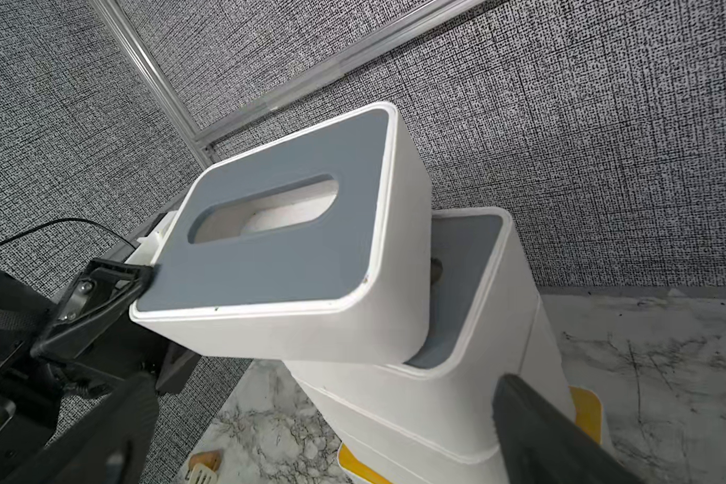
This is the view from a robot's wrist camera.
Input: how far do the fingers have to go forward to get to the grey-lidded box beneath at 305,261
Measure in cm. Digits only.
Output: 7.5
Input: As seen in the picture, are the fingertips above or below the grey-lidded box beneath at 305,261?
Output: below
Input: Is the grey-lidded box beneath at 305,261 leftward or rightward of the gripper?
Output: left
